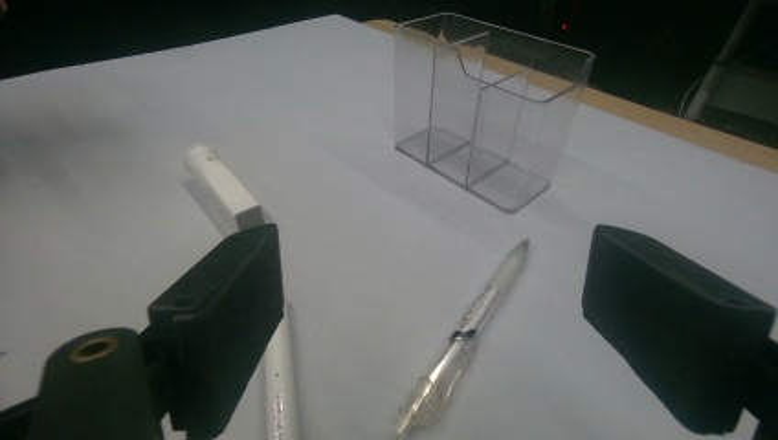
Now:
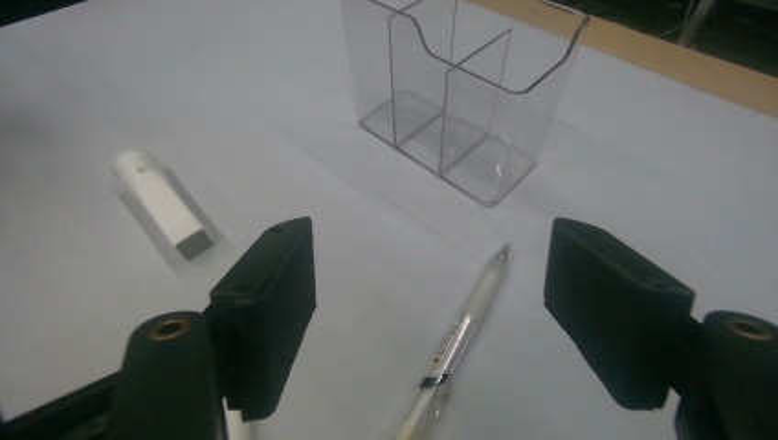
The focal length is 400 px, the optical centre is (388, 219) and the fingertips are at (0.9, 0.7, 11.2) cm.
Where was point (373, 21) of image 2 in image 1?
[421, 56]
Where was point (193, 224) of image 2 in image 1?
[251, 201]
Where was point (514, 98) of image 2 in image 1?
[536, 106]
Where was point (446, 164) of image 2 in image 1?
[472, 179]
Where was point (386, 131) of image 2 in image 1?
[419, 152]
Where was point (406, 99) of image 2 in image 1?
[438, 134]
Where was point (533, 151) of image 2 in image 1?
[547, 175]
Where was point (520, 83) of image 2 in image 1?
[541, 96]
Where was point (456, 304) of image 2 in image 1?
[481, 281]
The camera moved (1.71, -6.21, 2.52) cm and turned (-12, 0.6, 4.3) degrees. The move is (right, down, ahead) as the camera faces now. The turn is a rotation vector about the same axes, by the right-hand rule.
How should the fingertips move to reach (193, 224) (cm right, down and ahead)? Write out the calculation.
In image 1: (251, 201)
Lens distortion: small
With the camera's turn undone = (251, 201) rotated by (12, -0.6, -4.3) degrees = (238, 126)
Disparity in y = 126 - 224 = -98 px
Pixels from centre = 126 - 219 = -93 px
Depth = (focal length * move down - pixels from centre * move ahead) / disparity = (400 * (-6.21) - (-93) * 2.52) / (-98) = (-2484 - (-234.36)) / (-98) = -2249.64 / (-98) = 23.0 cm
Right of the camera = (x - centre x) * depth / focal length = (193 - 388) * 23.0 / 400 = -11.2 cm
Down from the camera = (y - centre y) * depth / focal length = (224 - 219) * 23.0 / 400 = 0.3 cm
From the fingertips = (right, down, depth) - fingertips = (-11.2, 0.3, 23.0) - (0.9, 0.7, 11.2) = (-12.1, -0.4, 11.8) cm
Between the fingers? no
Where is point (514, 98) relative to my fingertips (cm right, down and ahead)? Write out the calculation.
In image 1: (536, 106)
Lens distortion: small
With the camera's turn undone = (536, 106) rotated by (12, -0.6, -4.3) degrees = (531, -3)
Disparity in y = -3 - 98 = -101 px
Pixels from centre = -3 - 219 = -222 px
Depth = (focal length * move down - pixels from centre * move ahead) / disparity = (400 * (-6.21) - (-222) * 2.52) / (-101) = (-2484 - (-559.44)) / (-101) = -1924.56 / (-101) = 19.1 cm
Right of the camera = (x - centre x) * depth / focal length = (514 - 388) * 19.1 / 400 = 6.0 cm
Down from the camera = (y - centre y) * depth / focal length = (98 - 219) * 19.1 / 400 = -5.8 cm
From the fingertips = (right, down, depth) - fingertips = (6.0, -5.8, 19.1) - (0.9, 0.7, 11.2) = (5.1, -6.5, 7.9) cm
Between the fingers? no
